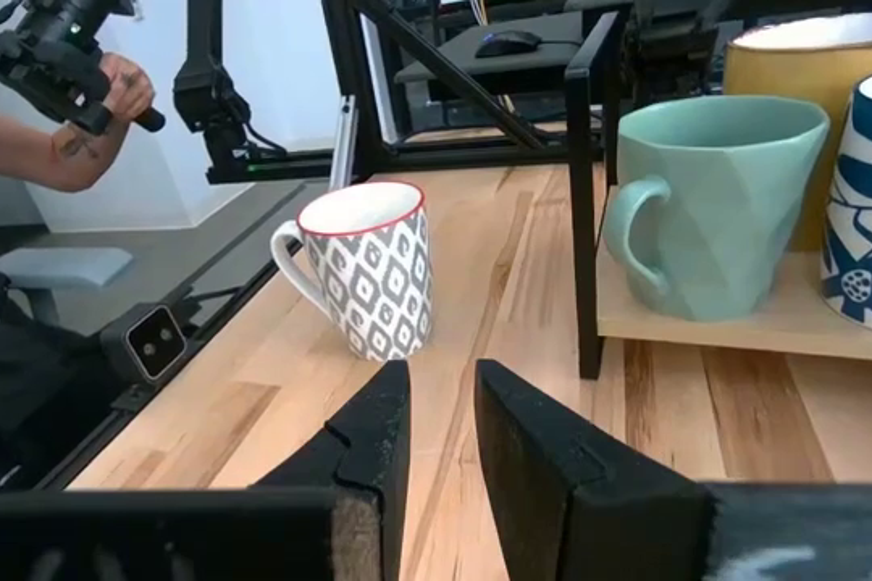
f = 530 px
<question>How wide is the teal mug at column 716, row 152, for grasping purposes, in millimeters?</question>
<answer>Probably around 85 mm.</answer>
